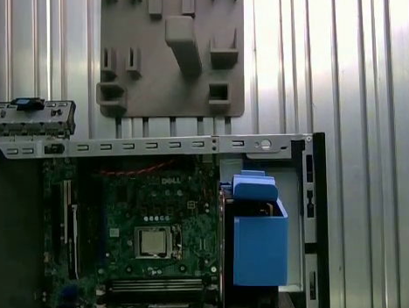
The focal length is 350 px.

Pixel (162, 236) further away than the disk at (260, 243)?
yes
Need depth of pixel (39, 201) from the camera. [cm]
The distance between the camera and pixel (39, 201) comes out to 48.2 centimetres.
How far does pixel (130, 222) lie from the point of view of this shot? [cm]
From the viewpoint of this photo, pixel (130, 222) is 48.3 centimetres away.
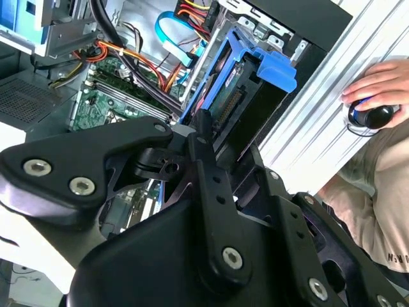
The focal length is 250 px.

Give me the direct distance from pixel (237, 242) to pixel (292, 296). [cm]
Pixel (237, 242) and pixel (292, 296) sit about 2.0 centimetres from each other.
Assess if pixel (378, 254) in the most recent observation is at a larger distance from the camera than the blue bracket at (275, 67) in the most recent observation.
yes
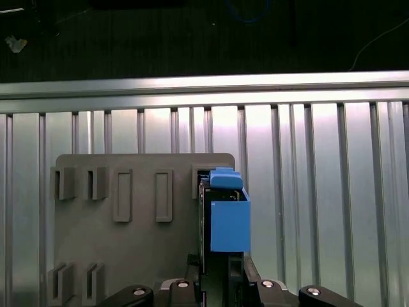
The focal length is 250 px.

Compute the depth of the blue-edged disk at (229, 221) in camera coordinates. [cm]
The blue-edged disk at (229, 221) has a depth from the camera of 12.4 centimetres.
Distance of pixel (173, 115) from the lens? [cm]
The camera sees pixel (173, 115) at a depth of 30.2 centimetres.
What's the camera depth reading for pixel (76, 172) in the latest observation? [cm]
From where the picture was taken, pixel (76, 172) in the latest observation is about 28.2 centimetres away.
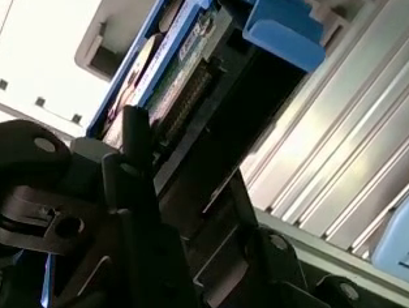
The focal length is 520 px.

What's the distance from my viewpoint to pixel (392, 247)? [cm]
Pixel (392, 247) appears at a camera distance of 58.1 centimetres.
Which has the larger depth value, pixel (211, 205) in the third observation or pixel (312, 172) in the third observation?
When pixel (211, 205) in the third observation and pixel (312, 172) in the third observation are compared by camera distance, the farther is pixel (312, 172) in the third observation.
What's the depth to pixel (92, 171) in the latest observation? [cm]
Pixel (92, 171) in the latest observation has a depth from the camera of 11.7 centimetres.
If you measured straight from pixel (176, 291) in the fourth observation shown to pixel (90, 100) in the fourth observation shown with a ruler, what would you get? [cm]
Going straight from pixel (176, 291) in the fourth observation shown to pixel (90, 100) in the fourth observation shown covers 44.8 centimetres.
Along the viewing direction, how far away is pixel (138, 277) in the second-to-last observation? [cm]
Looking through the camera, pixel (138, 277) in the second-to-last observation is about 28.5 centimetres away.
